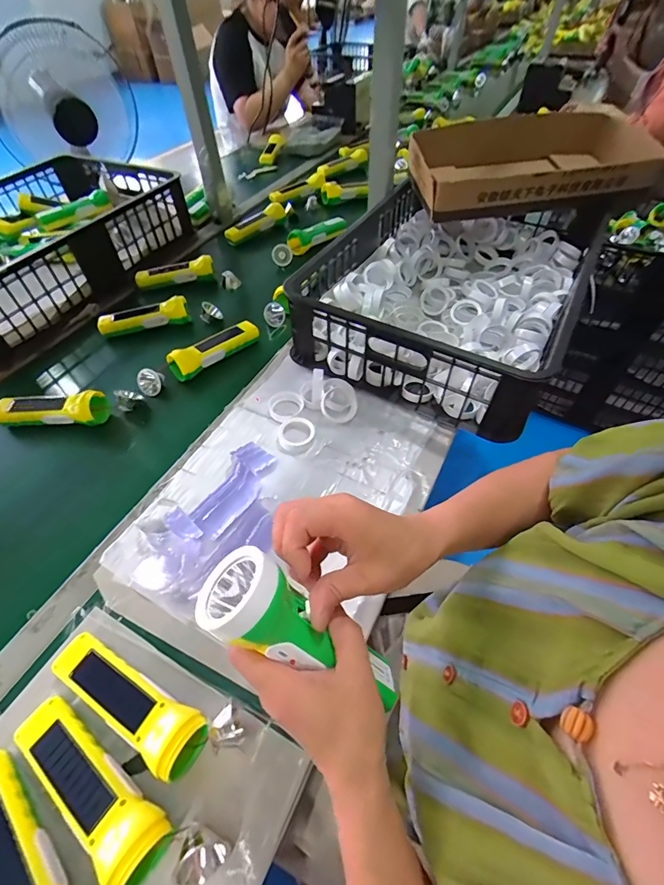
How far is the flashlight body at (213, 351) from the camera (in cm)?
69.6
